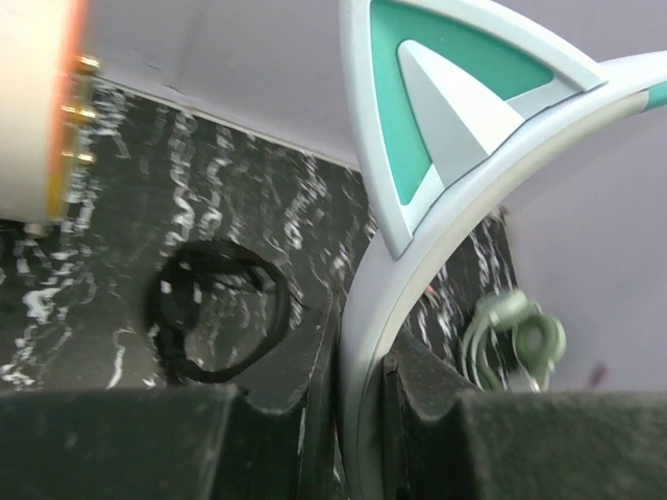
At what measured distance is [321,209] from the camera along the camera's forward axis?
2.575ft

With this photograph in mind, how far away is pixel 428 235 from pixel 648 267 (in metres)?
0.868

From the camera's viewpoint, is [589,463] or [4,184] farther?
[4,184]

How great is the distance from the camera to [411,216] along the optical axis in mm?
89

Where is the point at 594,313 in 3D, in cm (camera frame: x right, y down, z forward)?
(50.4, 12.2, 83.0)

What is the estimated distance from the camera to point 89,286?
0.549 metres

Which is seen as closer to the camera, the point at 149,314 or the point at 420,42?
the point at 420,42

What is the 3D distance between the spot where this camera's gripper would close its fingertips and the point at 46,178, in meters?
0.373

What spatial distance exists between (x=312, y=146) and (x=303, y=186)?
0.094 m

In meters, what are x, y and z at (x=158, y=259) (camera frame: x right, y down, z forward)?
(-0.227, 0.013, 0.605)

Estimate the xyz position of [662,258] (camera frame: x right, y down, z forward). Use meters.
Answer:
(0.578, 0.015, 0.746)

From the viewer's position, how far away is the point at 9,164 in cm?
38.8

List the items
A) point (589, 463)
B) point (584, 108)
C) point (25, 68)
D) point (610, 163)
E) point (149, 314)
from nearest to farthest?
point (589, 463), point (584, 108), point (25, 68), point (149, 314), point (610, 163)

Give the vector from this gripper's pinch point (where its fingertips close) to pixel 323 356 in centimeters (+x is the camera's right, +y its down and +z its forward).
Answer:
(-1.0, 0.3, -5.4)

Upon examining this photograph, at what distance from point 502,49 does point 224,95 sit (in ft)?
2.384

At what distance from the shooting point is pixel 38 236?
54.6cm

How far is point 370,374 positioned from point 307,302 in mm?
598

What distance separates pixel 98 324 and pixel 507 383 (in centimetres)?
67.9

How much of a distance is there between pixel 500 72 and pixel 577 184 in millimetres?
987

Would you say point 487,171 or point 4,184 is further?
point 4,184

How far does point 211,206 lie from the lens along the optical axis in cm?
68.0

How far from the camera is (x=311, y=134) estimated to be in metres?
0.824

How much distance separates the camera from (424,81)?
86mm

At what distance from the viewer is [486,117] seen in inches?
3.35

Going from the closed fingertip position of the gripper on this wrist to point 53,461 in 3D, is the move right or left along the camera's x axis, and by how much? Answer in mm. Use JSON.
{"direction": "left", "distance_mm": 28}

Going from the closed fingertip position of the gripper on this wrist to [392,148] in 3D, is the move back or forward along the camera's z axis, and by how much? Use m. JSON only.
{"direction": "back", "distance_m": 0.061}

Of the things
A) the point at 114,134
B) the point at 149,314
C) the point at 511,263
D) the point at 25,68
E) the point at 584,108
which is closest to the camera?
the point at 584,108
